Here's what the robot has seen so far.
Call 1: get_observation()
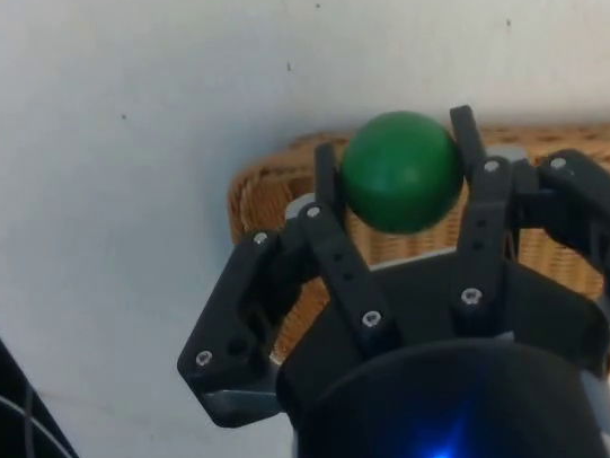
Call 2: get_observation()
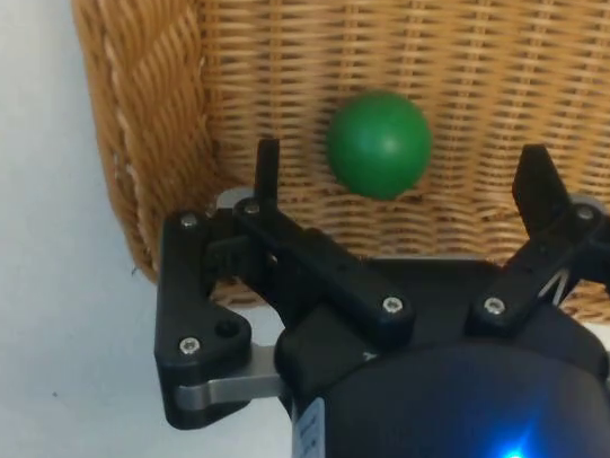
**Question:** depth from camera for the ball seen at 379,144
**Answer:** 0.272 m

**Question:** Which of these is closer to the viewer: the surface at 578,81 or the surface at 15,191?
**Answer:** the surface at 578,81

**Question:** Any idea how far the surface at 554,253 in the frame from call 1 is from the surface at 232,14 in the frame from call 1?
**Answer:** 0.265 m

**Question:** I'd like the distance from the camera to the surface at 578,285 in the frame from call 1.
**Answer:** 0.488 m

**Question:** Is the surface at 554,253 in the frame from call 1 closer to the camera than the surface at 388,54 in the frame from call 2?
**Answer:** no

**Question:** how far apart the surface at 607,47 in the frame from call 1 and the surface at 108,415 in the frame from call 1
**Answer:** 0.525 m

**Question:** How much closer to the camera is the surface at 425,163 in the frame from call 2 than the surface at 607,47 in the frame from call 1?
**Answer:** 0.099 m

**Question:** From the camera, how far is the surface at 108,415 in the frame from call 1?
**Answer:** 0.654 m

